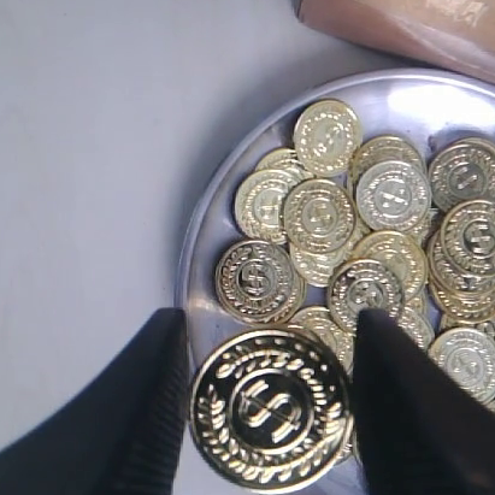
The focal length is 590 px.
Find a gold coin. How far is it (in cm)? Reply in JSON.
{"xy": [329, 131], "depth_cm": 26.9}
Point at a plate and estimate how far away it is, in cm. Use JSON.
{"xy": [432, 107], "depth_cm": 27.6}
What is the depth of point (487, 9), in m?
0.208
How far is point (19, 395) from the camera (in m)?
0.257
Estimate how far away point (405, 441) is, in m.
0.083
